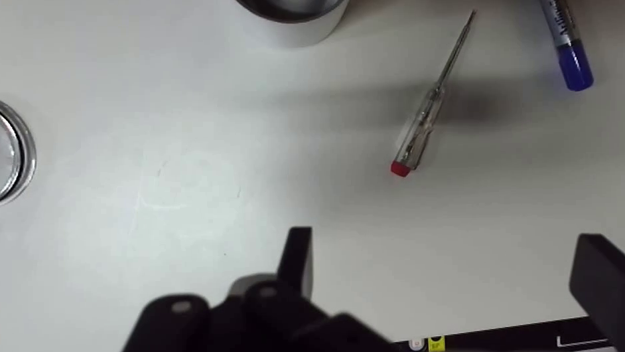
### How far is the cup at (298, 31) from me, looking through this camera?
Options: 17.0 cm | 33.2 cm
33.2 cm

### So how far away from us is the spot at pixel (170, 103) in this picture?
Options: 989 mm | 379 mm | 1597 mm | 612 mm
379 mm

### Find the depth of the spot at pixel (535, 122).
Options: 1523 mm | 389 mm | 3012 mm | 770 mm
389 mm

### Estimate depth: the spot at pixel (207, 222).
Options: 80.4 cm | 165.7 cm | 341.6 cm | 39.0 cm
39.0 cm

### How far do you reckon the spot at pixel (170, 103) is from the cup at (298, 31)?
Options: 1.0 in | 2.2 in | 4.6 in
4.6 in

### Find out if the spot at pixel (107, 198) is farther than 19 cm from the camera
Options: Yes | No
Yes

